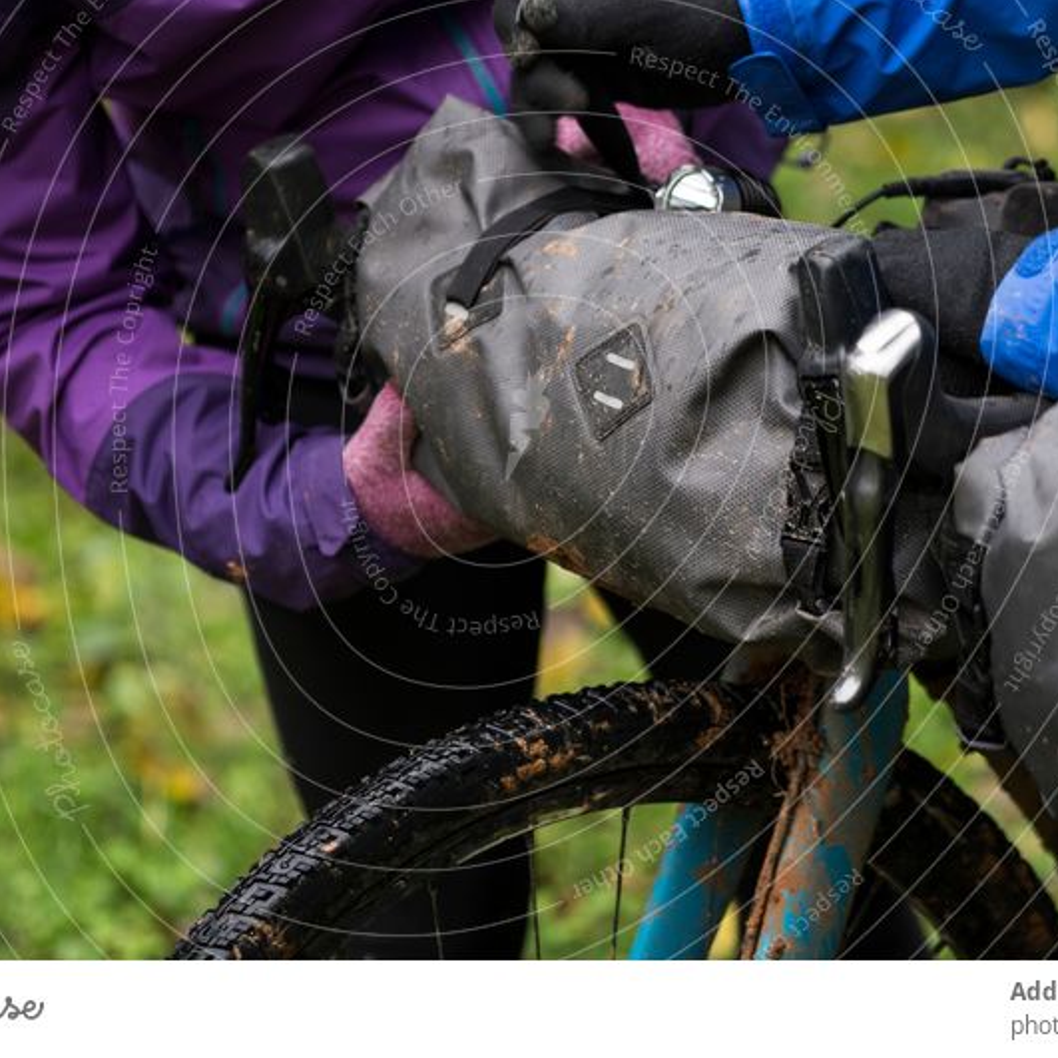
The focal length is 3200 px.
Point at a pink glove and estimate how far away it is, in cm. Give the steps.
Location: (403, 487)
Edges: (365, 417), (443, 554)
Apparent size = sqrt((443 - 365)^2 + (554 - 417)^2) = 158 px
Actual size: about 8.1 cm
Depth = focal length * actual size / apparent size = 3200 * 8.1 / 158 = 164.1 cm
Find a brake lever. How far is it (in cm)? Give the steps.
Location: (871, 493)
Edges: (851, 708), (891, 309)
Apparent size = sqrt((891 - 851)^2 + (708 - 309)^2) = 401 px
Actual size: about 17.3 cm
Depth = focal length * actual size / apparent size = 3200 * 17.3 / 401 = 138.1 cm
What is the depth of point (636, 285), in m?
1.478
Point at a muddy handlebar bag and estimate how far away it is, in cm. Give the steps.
Location: (598, 371)
Edges: (403, 160), (905, 638)
Apparent size = sqrt((905 - 403)^2 + (638 - 160)^2) = 693 px
Actual size: about 32.3 cm
Depth = focal length * actual size / apparent size = 3200 * 32.3 / 693 = 149.1 cm
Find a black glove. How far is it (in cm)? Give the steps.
Location: (616, 30)
Edges: (499, 38), (740, 20)
Apparent size = sqrt((740 - 499)^2 + (38 - 20)^2) = 242 px
Actual size: about 11.6 cm
Depth = focal length * actual size / apparent size = 3200 * 11.6 / 242 = 153.4 cm
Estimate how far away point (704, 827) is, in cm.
166.2
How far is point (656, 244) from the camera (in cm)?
149.3
